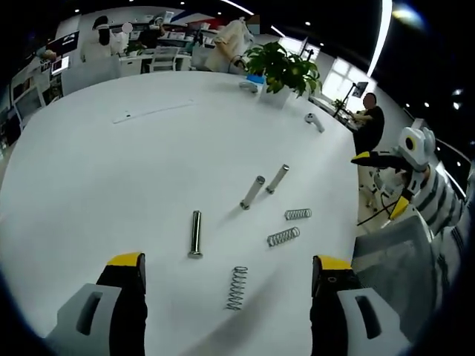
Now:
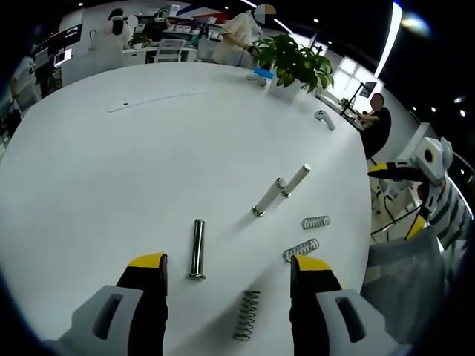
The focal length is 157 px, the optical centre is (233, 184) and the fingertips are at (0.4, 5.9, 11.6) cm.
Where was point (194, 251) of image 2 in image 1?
[193, 236]
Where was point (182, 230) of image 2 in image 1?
[181, 222]
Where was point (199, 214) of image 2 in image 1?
[196, 208]
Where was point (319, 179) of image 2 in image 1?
[304, 177]
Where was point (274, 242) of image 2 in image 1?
[259, 230]
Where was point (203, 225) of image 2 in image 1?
[200, 216]
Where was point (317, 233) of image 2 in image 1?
[299, 223]
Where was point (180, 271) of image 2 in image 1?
[180, 253]
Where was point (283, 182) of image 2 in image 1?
[262, 179]
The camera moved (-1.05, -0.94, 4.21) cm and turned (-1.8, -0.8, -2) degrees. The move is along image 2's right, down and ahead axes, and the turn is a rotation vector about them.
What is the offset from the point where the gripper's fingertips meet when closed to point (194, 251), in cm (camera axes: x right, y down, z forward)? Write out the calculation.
In image 1: (193, 236)
Lens distortion: too large to triangulate
Estimated depth ≈ 13.0 cm
Right of the camera ≈ -3.5 cm
Down from the camera ≈ 6.1 cm
Offset = (right, down, depth) - fingertips = (-3.5, 6.1, 13.0) - (0.4, 5.9, 11.6) = (-3.9, 0.2, 1.4) cm
Between the fingers? maybe
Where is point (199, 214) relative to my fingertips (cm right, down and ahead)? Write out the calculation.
In image 1: (196, 208)
Lens distortion: too large to triangulate
Estimated depth ≈ 16.7 cm
Right of the camera ≈ -3.8 cm
Down from the camera ≈ 3.3 cm
Offset = (right, down, depth) - fingertips = (-3.8, 3.3, 16.7) - (0.4, 5.9, 11.6) = (-4.2, -2.6, 5.1) cm
Between the fingers? no
